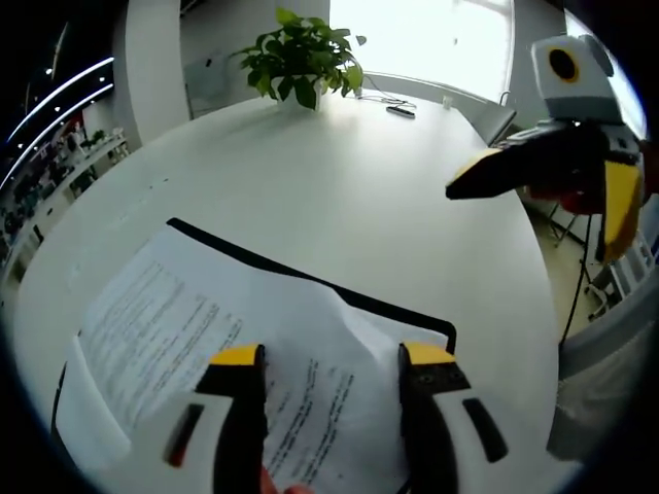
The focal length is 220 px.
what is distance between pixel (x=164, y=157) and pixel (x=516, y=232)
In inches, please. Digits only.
28.4
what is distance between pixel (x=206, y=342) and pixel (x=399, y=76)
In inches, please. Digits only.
89.4
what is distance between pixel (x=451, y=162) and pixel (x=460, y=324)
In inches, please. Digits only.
13.1
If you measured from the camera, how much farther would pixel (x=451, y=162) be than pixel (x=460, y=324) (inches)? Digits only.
8.3
